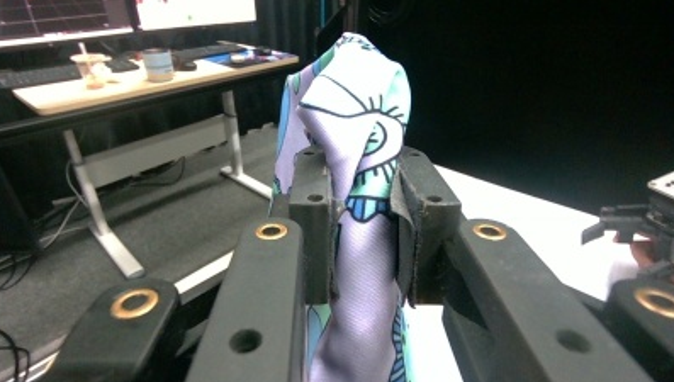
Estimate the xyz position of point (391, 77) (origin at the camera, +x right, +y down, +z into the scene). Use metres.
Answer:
(0.016, -0.033, 0.106)

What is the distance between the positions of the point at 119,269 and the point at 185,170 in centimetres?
87.7

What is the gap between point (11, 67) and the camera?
1353mm

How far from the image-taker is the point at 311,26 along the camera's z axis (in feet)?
9.347

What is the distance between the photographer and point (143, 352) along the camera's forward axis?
0.051 m

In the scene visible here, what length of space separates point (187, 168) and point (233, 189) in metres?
0.424

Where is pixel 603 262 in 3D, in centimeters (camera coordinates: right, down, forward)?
(43.7, 11.7, 60.4)

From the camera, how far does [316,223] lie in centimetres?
8.3

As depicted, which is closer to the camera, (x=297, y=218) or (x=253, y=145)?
(x=297, y=218)

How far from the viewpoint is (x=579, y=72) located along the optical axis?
1154 millimetres

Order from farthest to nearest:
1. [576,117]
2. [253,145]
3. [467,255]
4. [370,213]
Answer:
1. [253,145]
2. [576,117]
3. [370,213]
4. [467,255]

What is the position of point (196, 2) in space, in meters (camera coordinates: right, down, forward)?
(-0.650, -0.870, 1.682)

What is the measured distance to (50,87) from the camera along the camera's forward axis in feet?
3.830

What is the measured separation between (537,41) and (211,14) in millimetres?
1419

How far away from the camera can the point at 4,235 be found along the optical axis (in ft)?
4.417

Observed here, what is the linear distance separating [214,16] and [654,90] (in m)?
1.751

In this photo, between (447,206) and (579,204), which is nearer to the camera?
(447,206)

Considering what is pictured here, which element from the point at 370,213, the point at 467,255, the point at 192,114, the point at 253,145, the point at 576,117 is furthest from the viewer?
the point at 253,145

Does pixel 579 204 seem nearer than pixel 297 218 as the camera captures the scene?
No

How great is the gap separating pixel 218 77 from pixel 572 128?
48.10 inches

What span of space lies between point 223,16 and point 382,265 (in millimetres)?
1997

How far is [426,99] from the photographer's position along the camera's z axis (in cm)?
159.2

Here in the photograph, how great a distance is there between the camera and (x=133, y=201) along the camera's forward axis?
1973 mm
